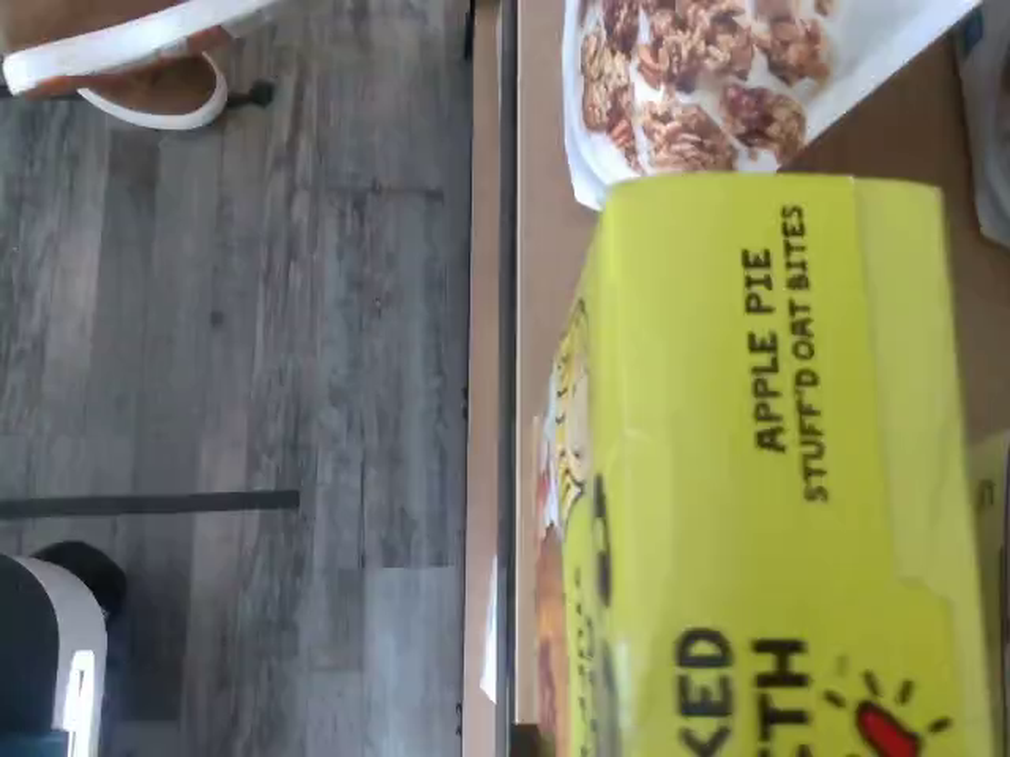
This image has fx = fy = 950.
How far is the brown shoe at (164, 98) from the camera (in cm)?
105.8
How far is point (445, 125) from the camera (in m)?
1.12
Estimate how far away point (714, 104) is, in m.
0.23
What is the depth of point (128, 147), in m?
1.08
